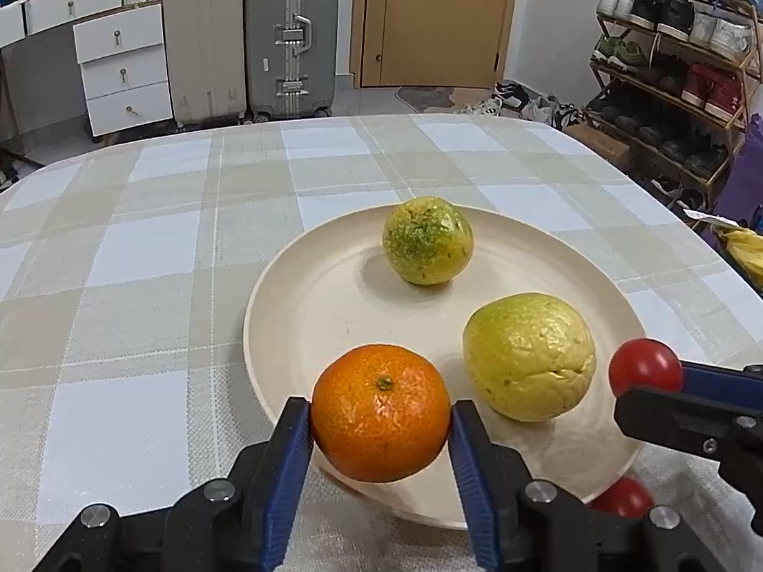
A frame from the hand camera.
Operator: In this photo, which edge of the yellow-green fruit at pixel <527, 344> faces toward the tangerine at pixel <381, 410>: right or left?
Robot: Left
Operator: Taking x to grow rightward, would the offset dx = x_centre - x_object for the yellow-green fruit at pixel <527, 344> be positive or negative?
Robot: Negative
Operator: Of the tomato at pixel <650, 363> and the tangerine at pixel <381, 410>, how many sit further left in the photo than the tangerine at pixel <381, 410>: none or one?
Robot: None
